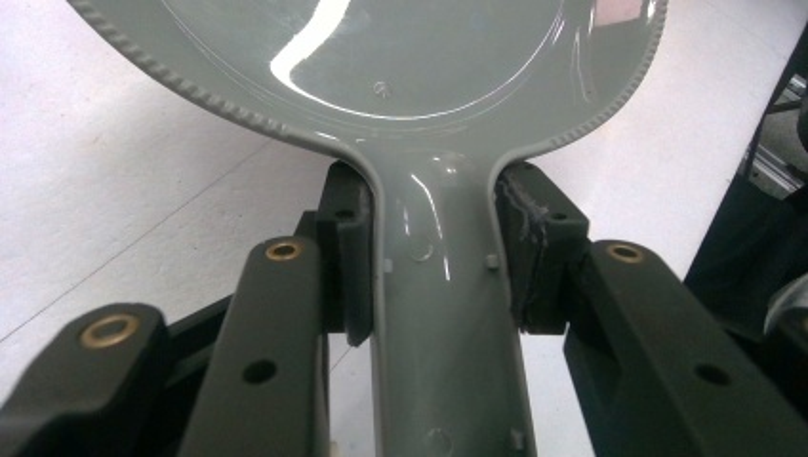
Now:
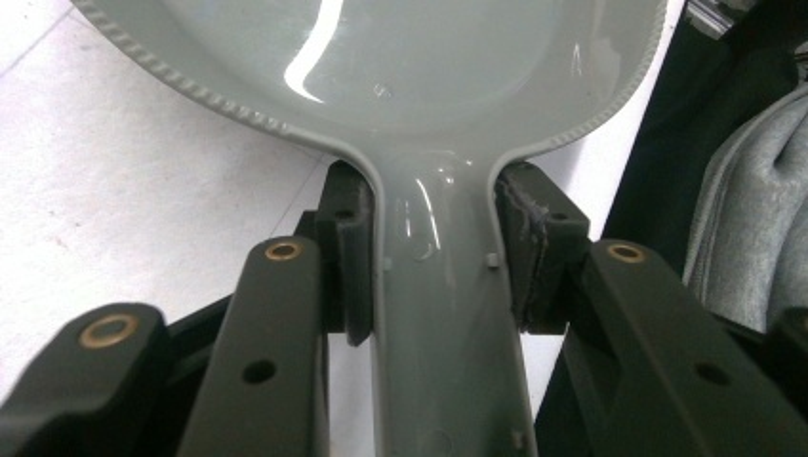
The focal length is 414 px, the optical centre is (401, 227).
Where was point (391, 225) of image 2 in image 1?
moved
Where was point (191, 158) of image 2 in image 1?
hidden
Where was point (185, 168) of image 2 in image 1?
hidden
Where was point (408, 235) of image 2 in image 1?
moved
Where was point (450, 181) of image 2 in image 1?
moved
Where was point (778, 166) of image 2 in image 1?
out of view
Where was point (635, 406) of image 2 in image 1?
on the gripper
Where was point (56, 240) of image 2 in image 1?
hidden
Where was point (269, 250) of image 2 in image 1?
on the gripper
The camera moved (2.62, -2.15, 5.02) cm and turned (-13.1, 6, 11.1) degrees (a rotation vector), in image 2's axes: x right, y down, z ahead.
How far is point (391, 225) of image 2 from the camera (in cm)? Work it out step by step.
Same point in image 1: it moved, so can't triangulate
Estimated depth: about 9.5 cm
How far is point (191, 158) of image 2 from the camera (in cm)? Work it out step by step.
Same point in image 1: hidden, so can't triangulate
Estimated depth: about 12.7 cm
